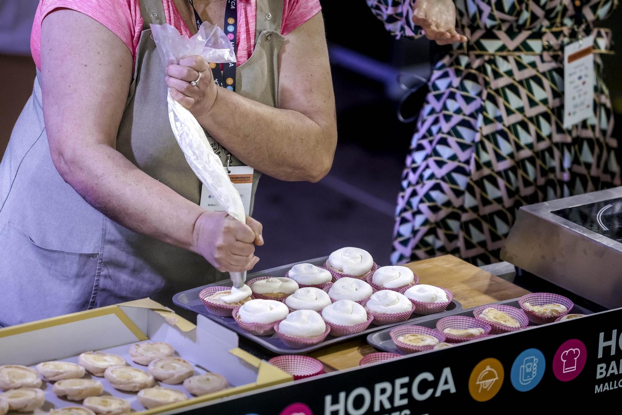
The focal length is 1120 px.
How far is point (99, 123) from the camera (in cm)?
145.7
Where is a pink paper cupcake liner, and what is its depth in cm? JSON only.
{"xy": [414, 331], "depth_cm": 144.9}
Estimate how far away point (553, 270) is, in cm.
166.8
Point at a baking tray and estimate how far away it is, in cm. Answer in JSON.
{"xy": [275, 341], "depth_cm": 143.1}
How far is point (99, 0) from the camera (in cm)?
145.8
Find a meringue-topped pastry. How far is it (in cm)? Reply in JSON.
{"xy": [262, 311], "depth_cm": 144.5}
